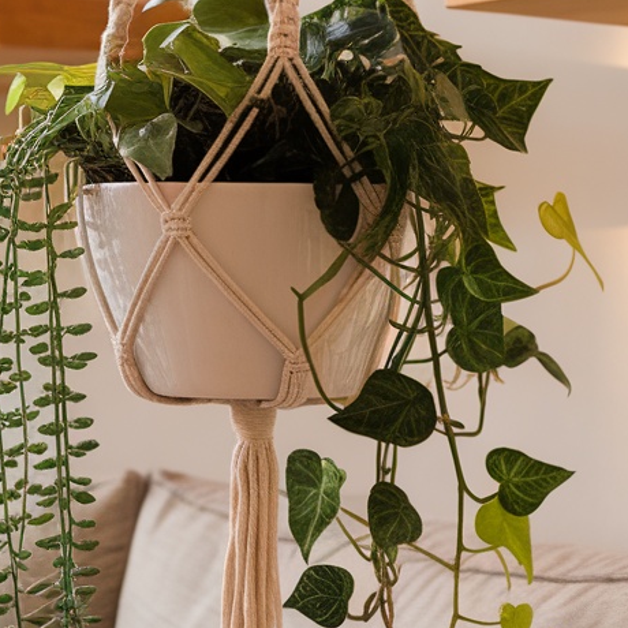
What's the real length of the white ceramic planter at <257, 262>, longest dimension? Use a full sentence.
=> The object referred to as the white ceramic planter at <257, 262> is roughly 0.6 feet long.
Along the viewing direction, how far away is the white ceramic planter at <257, 262>? Use a full sentence.
=> The distance between the lens and the white ceramic planter at <257, 262> is 4.3 feet.
